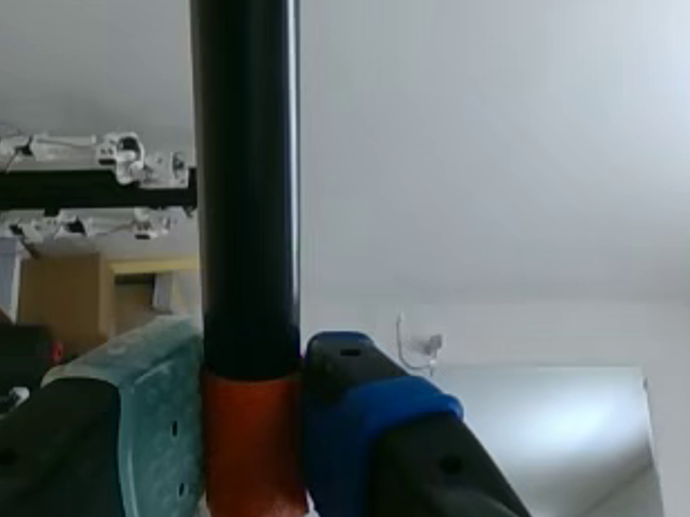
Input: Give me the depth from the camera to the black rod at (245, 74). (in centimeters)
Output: Measured from the camera, the black rod at (245, 74) is 9.4 cm away.
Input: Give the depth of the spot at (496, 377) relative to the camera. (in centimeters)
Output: The camera is separated from the spot at (496, 377) by 249.3 cm.
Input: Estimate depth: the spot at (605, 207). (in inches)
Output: From the lens, the spot at (605, 207) is about 83.6 in away.
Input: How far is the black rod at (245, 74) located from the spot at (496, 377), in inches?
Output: Taking depth into account, the black rod at (245, 74) and the spot at (496, 377) are 97.1 in apart.
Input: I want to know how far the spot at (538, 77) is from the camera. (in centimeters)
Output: The distance between the lens and the spot at (538, 77) is 172.8 cm.
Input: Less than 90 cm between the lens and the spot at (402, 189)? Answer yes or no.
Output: No
